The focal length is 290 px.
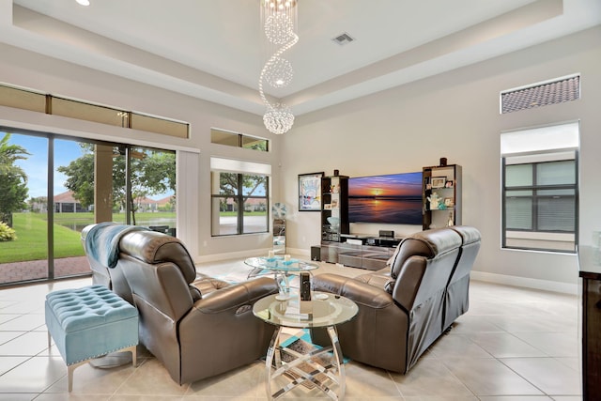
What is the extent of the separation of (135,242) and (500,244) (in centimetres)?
508

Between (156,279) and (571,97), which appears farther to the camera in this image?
(571,97)

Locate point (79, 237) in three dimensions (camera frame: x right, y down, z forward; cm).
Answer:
(-386, 64, 505)

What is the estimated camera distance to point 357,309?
2.01m

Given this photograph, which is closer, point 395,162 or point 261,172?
point 395,162

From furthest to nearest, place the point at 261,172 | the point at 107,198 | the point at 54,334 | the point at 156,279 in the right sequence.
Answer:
the point at 261,172 → the point at 107,198 → the point at 54,334 → the point at 156,279

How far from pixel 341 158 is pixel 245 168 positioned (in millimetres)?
2405

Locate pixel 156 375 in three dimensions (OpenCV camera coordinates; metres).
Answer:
(-1.08, 1.31, 2.17)

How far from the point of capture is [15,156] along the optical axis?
4.54 m

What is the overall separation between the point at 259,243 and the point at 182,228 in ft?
6.95

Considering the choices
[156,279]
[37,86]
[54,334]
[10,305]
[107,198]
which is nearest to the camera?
[156,279]

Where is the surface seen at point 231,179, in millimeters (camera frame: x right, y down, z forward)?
(-1689, -505, 7066)

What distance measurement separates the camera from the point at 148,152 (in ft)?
19.1

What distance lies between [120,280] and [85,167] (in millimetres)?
3561

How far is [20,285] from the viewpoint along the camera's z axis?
176 inches

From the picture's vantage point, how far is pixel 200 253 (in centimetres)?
640

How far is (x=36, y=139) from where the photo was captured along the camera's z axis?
468cm

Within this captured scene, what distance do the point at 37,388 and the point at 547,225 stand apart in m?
6.54

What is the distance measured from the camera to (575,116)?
405 centimetres

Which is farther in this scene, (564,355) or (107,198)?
(107,198)

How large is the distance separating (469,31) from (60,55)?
6.35m

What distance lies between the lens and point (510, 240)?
481cm

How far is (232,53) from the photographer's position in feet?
16.8
